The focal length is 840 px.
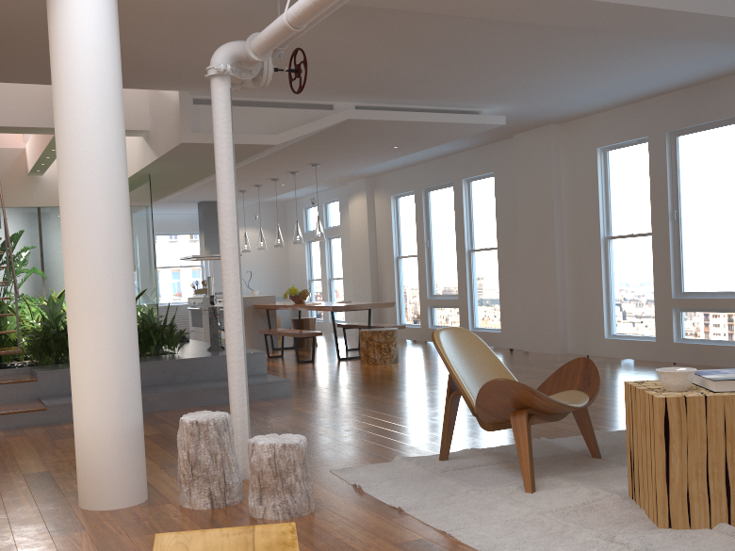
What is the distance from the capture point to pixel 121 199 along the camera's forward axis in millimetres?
3939

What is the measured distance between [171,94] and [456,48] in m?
2.61

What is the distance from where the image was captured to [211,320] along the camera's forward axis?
27.7 ft

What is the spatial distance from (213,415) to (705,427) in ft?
6.93

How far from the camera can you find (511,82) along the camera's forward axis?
762cm

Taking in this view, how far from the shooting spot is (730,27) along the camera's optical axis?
235 inches

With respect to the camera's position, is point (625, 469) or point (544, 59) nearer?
point (625, 469)

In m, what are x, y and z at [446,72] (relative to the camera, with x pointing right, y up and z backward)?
(0.66, 1.70, -7.12)

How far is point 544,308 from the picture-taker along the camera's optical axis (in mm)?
10178

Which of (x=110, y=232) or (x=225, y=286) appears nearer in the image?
(x=110, y=232)

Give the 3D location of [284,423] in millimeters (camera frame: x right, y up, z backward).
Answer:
(-607, -1077, -6026)

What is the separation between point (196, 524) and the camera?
355 cm

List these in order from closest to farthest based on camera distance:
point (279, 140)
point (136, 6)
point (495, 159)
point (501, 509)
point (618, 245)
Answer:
point (501, 509) → point (136, 6) → point (279, 140) → point (618, 245) → point (495, 159)

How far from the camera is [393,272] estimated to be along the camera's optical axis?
1370cm

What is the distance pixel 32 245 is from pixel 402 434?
26.8ft

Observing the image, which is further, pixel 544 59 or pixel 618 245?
pixel 618 245

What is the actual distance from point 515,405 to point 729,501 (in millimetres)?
1052

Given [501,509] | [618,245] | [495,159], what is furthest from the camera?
[495,159]

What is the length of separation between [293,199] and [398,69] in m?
10.4

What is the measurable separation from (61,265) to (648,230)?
312 inches

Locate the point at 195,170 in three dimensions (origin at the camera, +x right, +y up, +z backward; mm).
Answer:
(-1831, 1121, -8877)

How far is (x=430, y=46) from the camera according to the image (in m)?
6.27

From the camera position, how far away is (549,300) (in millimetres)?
10075
